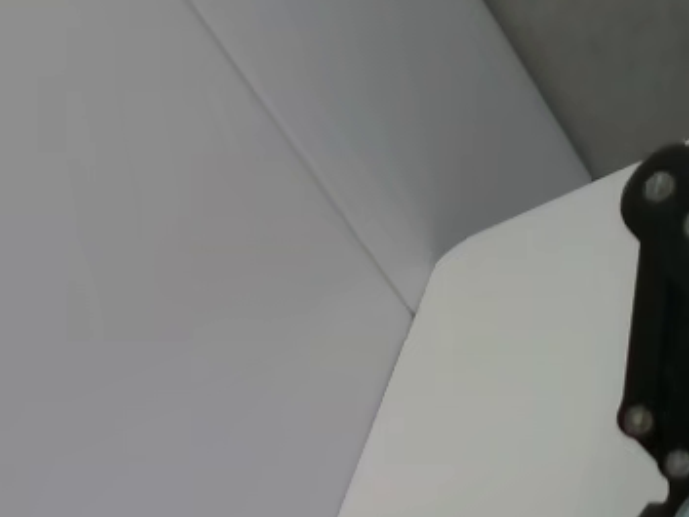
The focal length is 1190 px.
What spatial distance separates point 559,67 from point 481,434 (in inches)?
18.47

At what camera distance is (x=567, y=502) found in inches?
18.97

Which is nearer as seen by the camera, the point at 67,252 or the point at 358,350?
the point at 67,252

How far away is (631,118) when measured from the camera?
972 mm

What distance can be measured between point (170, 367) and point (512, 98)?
0.523m

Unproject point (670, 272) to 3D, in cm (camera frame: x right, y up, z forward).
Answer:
(4.7, -0.2, 17.4)

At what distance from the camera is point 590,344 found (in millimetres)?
573

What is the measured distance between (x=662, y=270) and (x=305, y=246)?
46.9cm

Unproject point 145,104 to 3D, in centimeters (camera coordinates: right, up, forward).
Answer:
(-9.4, 7.3, 56.5)

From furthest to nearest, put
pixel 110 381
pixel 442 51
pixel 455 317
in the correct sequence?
pixel 442 51 > pixel 455 317 > pixel 110 381

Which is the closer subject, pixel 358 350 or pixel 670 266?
pixel 670 266

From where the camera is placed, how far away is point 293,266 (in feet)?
2.048

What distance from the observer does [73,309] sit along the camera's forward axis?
48.0 cm

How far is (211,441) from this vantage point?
20.59 inches

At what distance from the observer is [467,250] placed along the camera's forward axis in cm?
75.5

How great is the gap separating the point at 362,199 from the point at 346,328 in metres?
0.095

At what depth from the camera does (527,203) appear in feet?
3.022

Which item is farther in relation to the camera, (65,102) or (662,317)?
(65,102)

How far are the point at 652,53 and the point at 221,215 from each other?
0.475 m

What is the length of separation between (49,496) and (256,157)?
0.810ft

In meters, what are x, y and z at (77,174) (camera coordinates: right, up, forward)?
(-0.115, 0.036, 0.510)

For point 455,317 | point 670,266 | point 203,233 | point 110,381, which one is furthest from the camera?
point 455,317

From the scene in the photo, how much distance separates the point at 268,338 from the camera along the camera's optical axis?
0.585 meters
